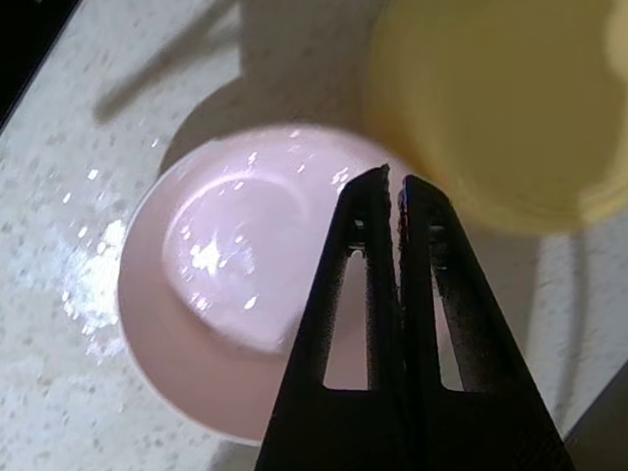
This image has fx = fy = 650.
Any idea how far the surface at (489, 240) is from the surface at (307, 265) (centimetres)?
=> Roughly 8.1 centimetres in a straight line.
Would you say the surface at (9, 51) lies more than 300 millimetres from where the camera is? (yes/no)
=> no
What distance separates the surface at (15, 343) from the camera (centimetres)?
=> About 27.3 centimetres.
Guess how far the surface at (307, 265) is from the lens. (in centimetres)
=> That's 27.5 centimetres.
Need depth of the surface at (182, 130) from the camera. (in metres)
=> 0.258 metres from the camera.
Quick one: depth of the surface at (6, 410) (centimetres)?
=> I'd say 28.1 centimetres.
